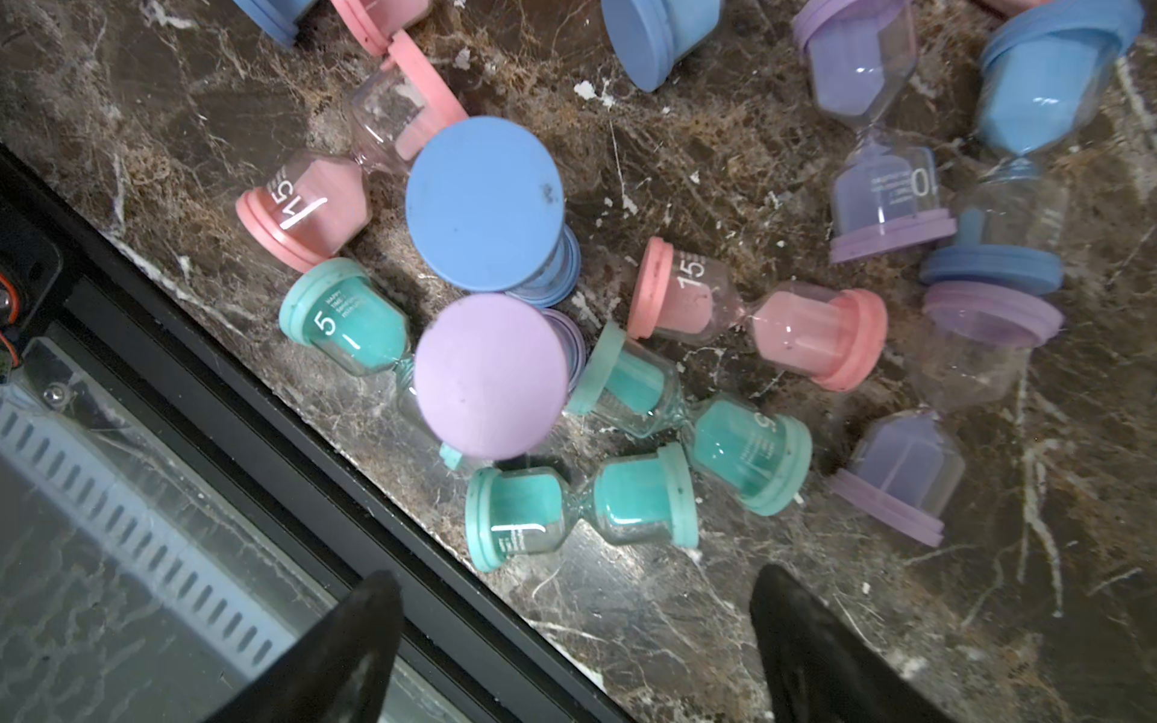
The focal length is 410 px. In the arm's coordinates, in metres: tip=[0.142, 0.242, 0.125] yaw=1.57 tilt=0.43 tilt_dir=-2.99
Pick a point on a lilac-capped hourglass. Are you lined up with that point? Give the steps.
Lilac-capped hourglass: at (491, 376)
Spot straight below the gripper: (593, 454)
Offset right in the image ≈ -0.025 m
Offset up in the image ≈ 0.046 m
Image right, in the arm's axes = (cos(yaw), sin(yaw)) = (cos(1.57), sin(1.57)) = (0.001, 1.000)
Image up, in the arm's axes = (-sin(yaw), cos(yaw)) = (-1.000, 0.001)
Move = offset right * image right + offset up * image up = -0.025 * (0.001, 1.000) + 0.046 * (-1.000, 0.001) = (-0.046, -0.025) m
New position = tip + move = (0.142, 0.242) + (-0.046, -0.025) = (0.096, 0.217) m
Distance to move = sqrt((-0.046)^2 + (-0.025)^2) = 0.052 m
Lined up (within 0.02 m)? 0.052 >= 0.02, so no
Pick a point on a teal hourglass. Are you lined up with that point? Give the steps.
Teal hourglass: at (581, 507)
Spot straight below the gripper: (593, 454)
Offset right in the image ≈ -0.005 m
Offset up in the image ≈ -0.017 m
Image right, in the arm's axes = (cos(yaw), sin(yaw)) = (cos(1.57), sin(1.57)) = (0.001, 1.000)
Image up, in the arm's axes = (-sin(yaw), cos(yaw)) = (-1.000, 0.001)
Move = offset right * image right + offset up * image up = -0.005 * (0.001, 1.000) + (-0.017) * (-1.000, 0.001) = (0.017, -0.005) m
New position = tip + move = (0.142, 0.242) + (0.017, -0.005) = (0.159, 0.237) m
Distance to move = sqrt(0.017^2 + (-0.005)^2) = 0.018 m
Lined up (within 0.02 m)? 0.018 < 0.02, so yes
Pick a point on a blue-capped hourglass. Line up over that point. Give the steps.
Blue-capped hourglass: at (486, 202)
Spot straight below the gripper: (593, 454)
Offset right in the image ≈ -0.027 m
Offset up in the image ≈ 0.089 m
Image right, in the arm's axes = (cos(yaw), sin(yaw)) = (cos(1.57), sin(1.57)) = (0.001, 1.000)
Image up, in the arm's axes = (-sin(yaw), cos(yaw)) = (-1.000, 0.001)
Move = offset right * image right + offset up * image up = -0.027 * (0.001, 1.000) + 0.089 * (-1.000, 0.001) = (-0.089, -0.027) m
New position = tip + move = (0.142, 0.242) + (-0.089, -0.027) = (0.053, 0.215) m
Distance to move = sqrt((-0.089)^2 + (-0.027)^2) = 0.093 m
Lined up before the move (within 0.02 m)? 0.093 >= 0.02, so no
